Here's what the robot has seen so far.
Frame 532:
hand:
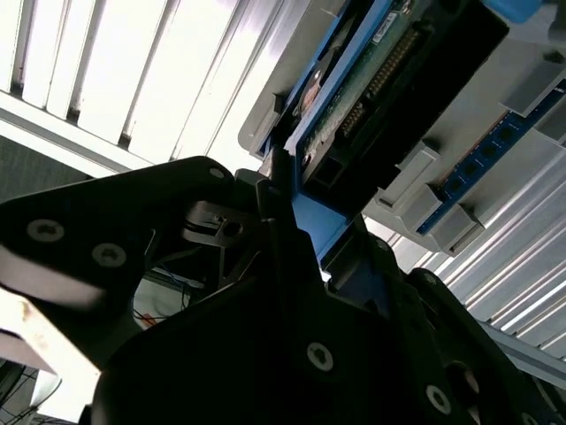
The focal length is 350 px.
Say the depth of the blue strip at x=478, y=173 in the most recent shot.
About 247 millimeters.
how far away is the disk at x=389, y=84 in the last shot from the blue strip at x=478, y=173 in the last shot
About 186 millimeters.
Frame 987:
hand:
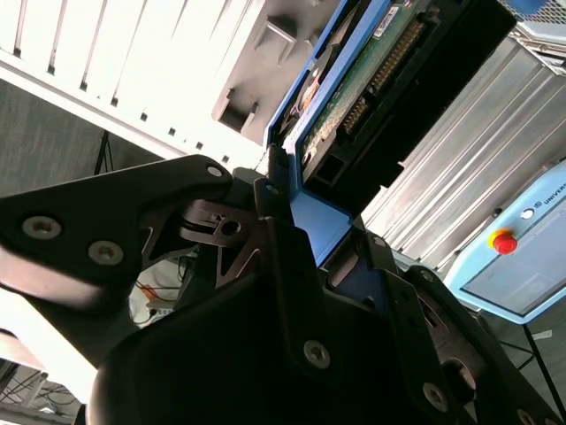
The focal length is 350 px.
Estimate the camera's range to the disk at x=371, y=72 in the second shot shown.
About 113 millimeters.
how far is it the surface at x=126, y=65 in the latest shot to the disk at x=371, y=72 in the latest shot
About 399 millimeters.
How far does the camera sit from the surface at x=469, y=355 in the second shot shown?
About 99 millimeters.
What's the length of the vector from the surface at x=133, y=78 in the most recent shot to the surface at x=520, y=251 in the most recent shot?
About 598 millimeters.
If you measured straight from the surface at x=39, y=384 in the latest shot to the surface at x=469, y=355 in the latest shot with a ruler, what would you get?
About 2451 millimeters.
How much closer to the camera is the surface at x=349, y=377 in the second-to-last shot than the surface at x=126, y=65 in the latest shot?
357 millimeters.
